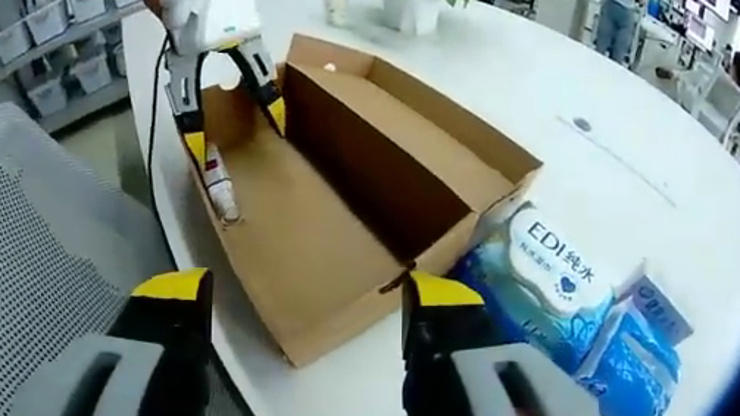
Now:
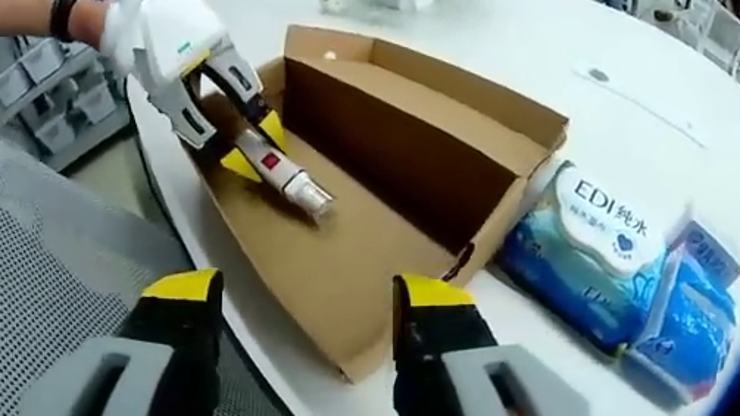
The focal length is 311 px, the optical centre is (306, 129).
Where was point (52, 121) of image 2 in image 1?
[46, 84]
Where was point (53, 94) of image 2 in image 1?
[52, 58]
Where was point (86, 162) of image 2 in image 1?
[74, 130]
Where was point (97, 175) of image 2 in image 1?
[85, 145]
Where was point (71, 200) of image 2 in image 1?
[67, 170]
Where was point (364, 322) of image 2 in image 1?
[316, 317]
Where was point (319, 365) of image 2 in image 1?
[266, 346]
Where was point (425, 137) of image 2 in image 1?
[396, 159]
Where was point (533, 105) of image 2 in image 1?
[507, 144]
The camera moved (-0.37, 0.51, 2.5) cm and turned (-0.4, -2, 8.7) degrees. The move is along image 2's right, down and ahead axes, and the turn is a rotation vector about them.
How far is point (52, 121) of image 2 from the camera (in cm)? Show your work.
In image 1: (46, 84)
Lens distortion: too large to triangulate
Depth by eye ≈ 170.8 cm
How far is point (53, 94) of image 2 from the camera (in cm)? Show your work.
In image 1: (52, 58)
Lens distortion: too large to triangulate
Depth by eye ≈ 203.7 cm
